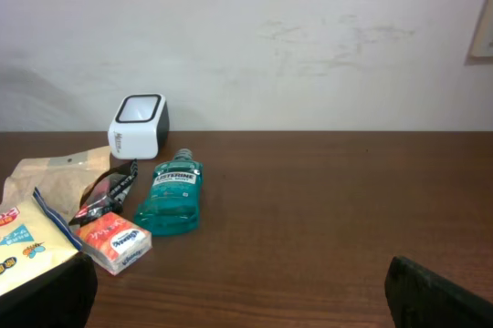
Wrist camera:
Question: Would the teal Listerine bottle near (168, 212) get closer to the centre if the camera's view shifted right?
[A] no
[B] yes
Answer: A

Question: With the picture turned half a revolution, where would the teal Listerine bottle near (168, 212) lie relative to the gripper, right or left?
[A] left
[B] right
Answer: B

